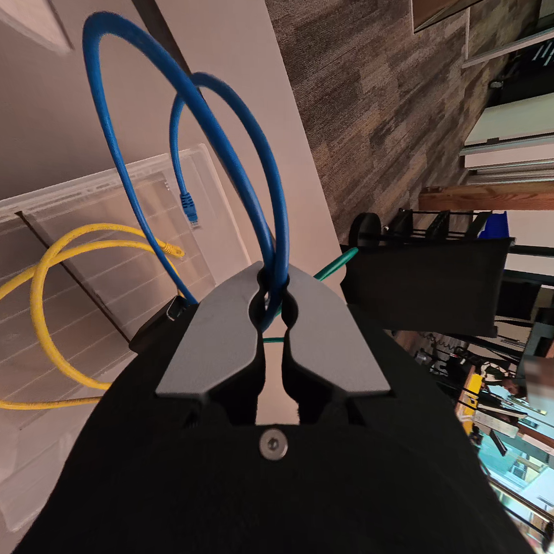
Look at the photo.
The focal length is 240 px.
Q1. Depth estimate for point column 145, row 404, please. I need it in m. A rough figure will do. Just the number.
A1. 0.06

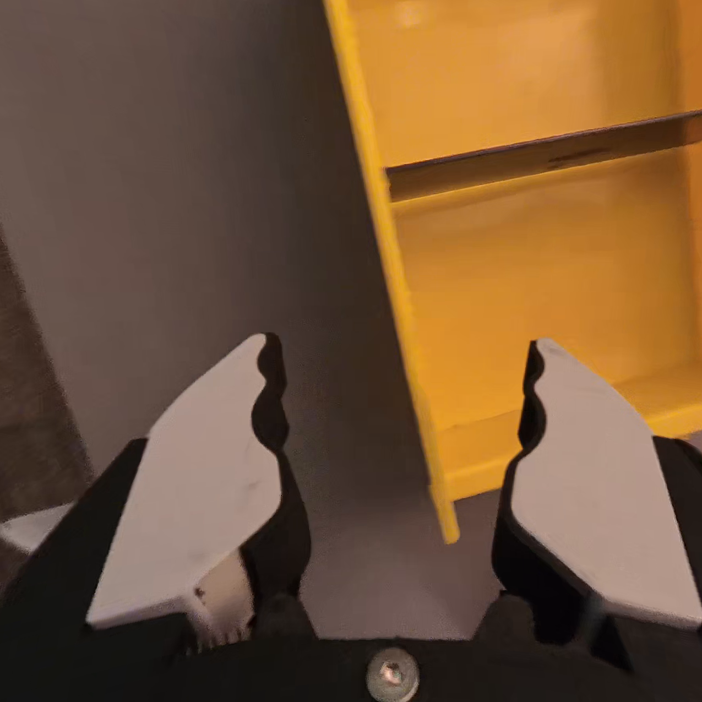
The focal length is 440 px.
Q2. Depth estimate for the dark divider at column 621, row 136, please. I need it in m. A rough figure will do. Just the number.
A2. 0.18

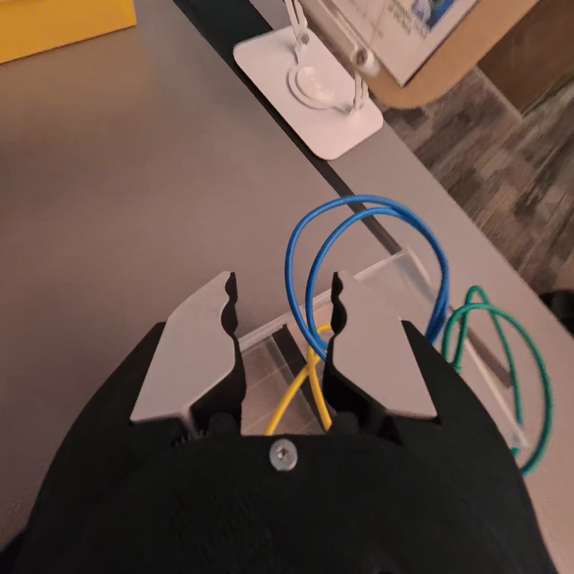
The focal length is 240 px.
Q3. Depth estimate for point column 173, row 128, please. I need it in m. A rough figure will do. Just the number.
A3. 0.31

